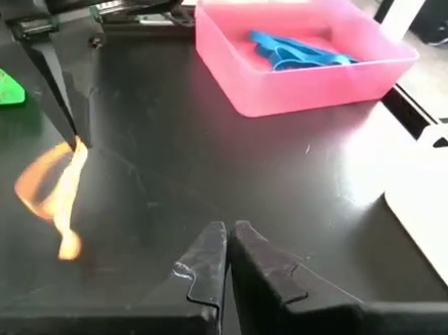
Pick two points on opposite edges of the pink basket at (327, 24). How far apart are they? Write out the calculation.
Actual size ≈ 27.5 cm
Edge pixels: (201, 58), (417, 58)
Apparent size = 417 − 201 = 216 px
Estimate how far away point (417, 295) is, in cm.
28.0
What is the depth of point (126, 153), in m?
0.338
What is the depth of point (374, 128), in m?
0.422
